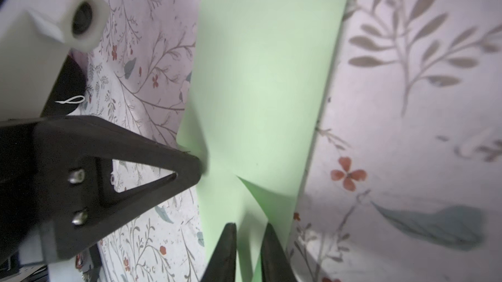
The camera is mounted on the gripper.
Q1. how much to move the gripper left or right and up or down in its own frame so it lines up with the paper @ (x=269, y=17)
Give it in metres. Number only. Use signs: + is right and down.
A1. 0.012, -0.092

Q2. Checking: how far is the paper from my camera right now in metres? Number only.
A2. 0.095

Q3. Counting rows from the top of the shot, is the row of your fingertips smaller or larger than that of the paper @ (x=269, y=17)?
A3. larger

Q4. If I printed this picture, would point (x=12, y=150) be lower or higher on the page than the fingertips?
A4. higher

